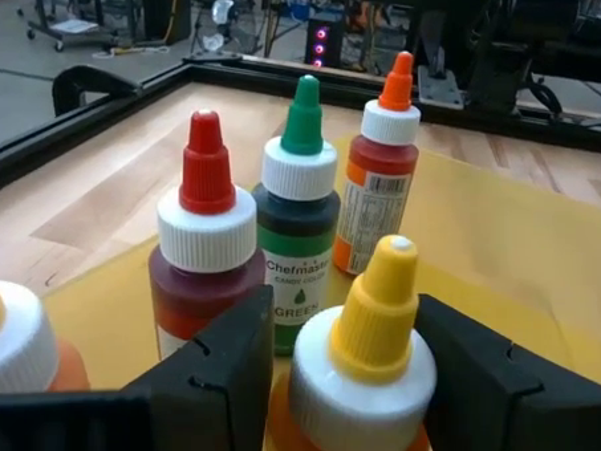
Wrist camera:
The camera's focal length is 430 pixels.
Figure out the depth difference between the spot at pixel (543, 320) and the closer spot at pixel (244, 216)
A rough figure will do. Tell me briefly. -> Around 5 inches, I think.
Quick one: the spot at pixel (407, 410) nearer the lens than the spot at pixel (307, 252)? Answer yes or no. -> Yes
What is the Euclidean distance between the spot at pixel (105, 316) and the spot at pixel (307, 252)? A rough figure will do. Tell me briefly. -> approx 4 inches
